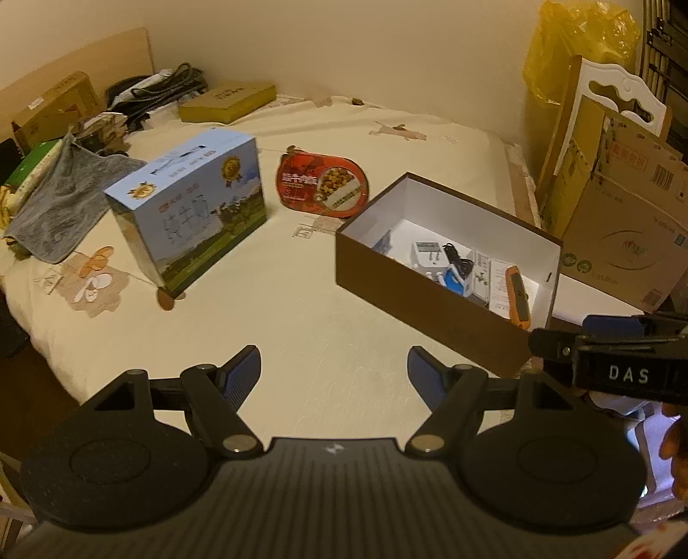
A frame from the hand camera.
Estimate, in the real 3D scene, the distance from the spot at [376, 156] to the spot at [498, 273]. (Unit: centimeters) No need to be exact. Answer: Around 54 cm.
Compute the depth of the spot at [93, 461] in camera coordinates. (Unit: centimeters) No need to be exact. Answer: The camera is 4 cm from the spot at [93, 461].
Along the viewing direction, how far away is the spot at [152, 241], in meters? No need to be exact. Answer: Its depth is about 0.45 m.
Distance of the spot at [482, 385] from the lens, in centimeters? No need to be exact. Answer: Its depth is about 9 cm.
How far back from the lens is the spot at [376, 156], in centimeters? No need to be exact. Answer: Close to 91 cm.
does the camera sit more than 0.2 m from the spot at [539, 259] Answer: Yes
